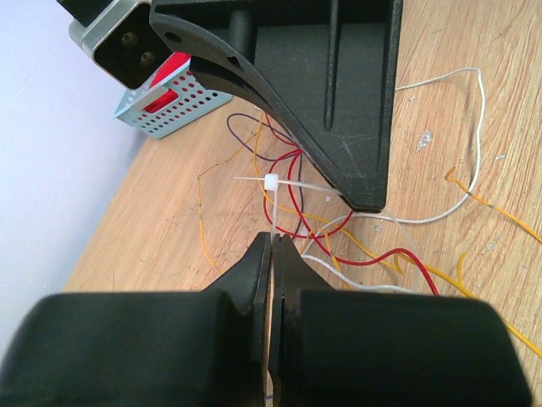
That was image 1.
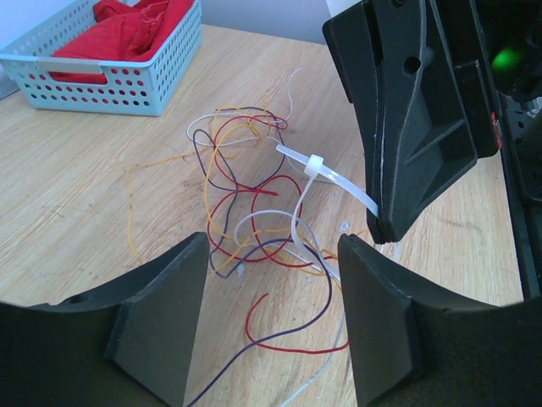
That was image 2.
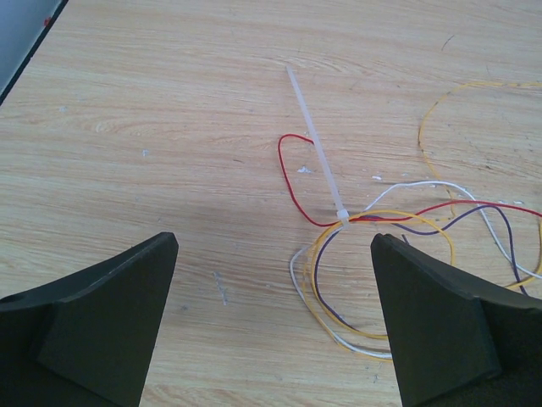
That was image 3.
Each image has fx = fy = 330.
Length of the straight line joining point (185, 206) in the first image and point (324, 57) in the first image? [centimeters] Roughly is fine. approx. 33 cm
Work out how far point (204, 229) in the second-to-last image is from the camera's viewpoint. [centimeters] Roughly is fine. approx. 34 cm
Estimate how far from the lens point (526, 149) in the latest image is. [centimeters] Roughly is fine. approx. 33 cm
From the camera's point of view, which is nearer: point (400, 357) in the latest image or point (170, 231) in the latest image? point (400, 357) in the latest image
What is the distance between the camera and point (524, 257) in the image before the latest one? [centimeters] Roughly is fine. approx. 32 cm
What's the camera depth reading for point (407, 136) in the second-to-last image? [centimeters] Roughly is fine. approx. 15 cm
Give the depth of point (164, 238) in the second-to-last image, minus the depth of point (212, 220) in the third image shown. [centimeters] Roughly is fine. 6 cm
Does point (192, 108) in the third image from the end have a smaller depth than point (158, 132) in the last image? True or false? false
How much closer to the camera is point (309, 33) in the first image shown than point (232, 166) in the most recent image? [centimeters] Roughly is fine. 17 cm
